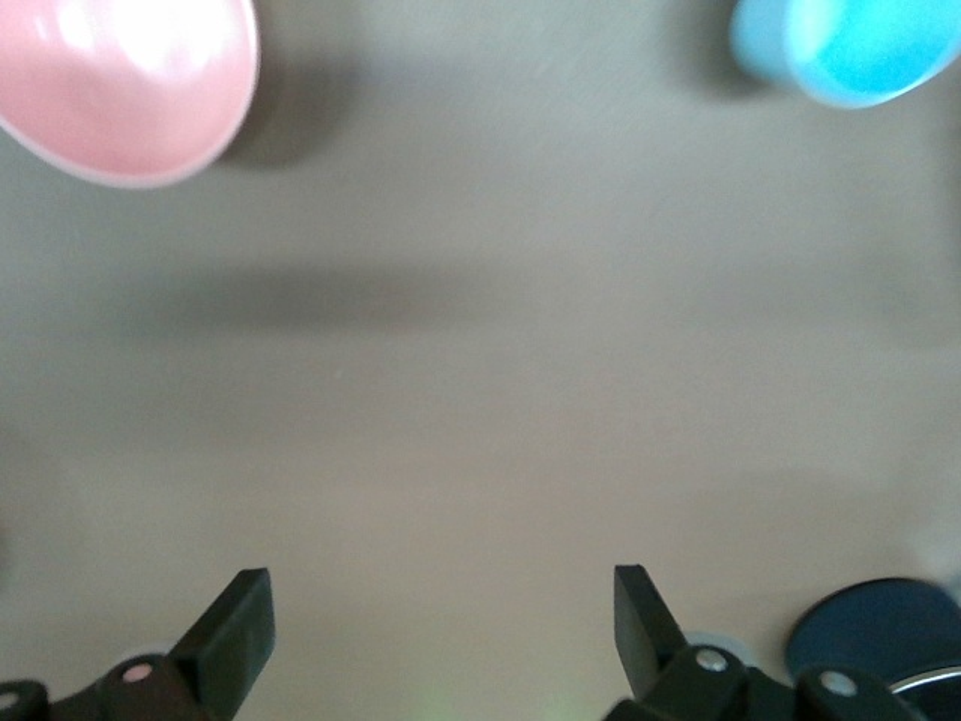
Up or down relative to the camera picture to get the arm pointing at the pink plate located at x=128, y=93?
up

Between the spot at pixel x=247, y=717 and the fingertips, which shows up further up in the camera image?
the fingertips

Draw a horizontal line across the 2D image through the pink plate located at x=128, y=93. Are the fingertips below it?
yes

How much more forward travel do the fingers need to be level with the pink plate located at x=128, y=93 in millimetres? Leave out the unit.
158

